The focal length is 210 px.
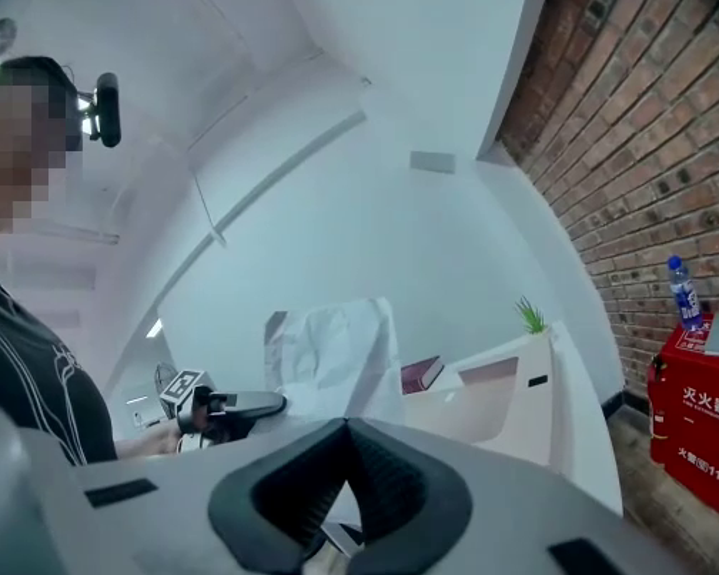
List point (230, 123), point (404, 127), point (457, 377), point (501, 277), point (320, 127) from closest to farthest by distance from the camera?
point (457, 377) < point (501, 277) < point (404, 127) < point (320, 127) < point (230, 123)

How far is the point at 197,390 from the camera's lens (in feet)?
0.753

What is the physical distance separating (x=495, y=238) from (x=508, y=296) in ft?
0.911

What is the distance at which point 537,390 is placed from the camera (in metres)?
0.238

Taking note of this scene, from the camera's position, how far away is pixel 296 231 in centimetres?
118.2

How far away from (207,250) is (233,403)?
1496mm

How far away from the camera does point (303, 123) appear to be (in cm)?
119.2

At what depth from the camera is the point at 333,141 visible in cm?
119.2

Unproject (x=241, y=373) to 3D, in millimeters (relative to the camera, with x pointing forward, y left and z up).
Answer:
(1195, 745, -534)

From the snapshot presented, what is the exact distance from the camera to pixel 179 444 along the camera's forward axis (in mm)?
190

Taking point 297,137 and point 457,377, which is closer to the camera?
point 457,377

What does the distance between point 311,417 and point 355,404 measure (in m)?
0.059

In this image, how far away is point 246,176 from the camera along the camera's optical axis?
1.256 metres

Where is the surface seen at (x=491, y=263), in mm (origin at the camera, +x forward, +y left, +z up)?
(936, -622, 122)

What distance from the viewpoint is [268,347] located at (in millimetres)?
309

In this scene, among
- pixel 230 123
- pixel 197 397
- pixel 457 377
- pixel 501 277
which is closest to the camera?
pixel 197 397

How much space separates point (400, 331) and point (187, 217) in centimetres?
173.3

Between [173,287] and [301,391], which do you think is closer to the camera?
[301,391]

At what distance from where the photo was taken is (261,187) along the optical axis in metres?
1.247

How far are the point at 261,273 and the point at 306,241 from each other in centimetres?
33.2

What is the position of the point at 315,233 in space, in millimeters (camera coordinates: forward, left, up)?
(1153, 236, 298)

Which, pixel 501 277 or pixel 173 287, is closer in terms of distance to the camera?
pixel 501 277

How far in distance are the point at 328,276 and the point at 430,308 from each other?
0.532 metres
